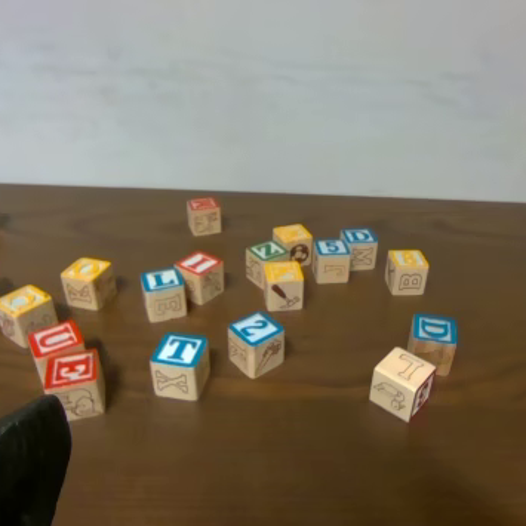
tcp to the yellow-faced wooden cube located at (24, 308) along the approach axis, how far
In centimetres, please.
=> 22.6 centimetres.
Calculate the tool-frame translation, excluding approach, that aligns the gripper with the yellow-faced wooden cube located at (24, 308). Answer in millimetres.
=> Left: 204 millimetres / down: 101 millimetres.
